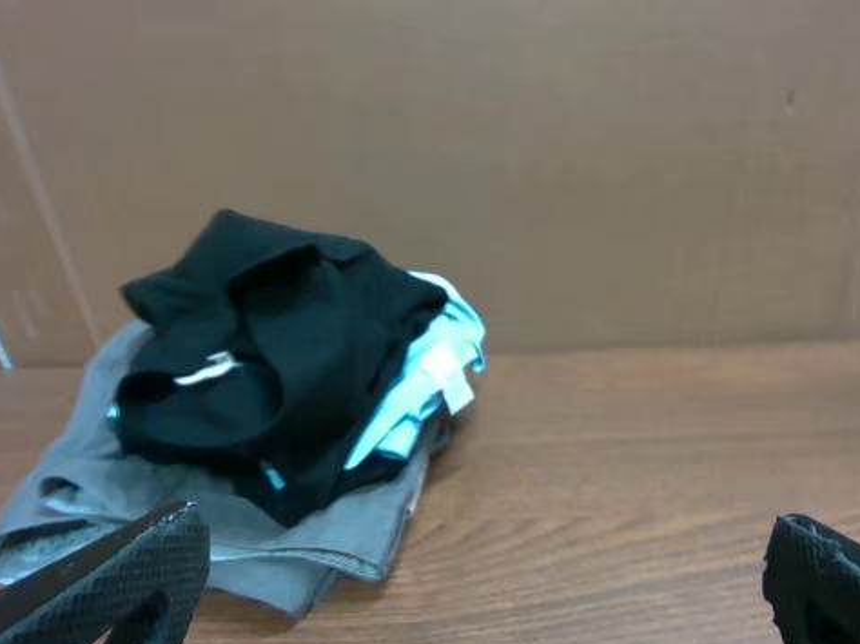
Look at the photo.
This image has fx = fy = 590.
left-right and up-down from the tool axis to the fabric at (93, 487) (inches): left: 8.9 and down: 6.1
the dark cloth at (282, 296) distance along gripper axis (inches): 10.7
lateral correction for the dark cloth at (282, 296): left
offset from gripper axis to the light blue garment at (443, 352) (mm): left: 35 and down: 133
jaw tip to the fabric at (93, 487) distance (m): 0.333
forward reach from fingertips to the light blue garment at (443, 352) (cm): 30.6
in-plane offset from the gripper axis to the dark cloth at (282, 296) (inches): left: 5.2 and down: 2.9
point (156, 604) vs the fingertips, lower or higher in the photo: lower
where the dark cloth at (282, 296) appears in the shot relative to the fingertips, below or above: above
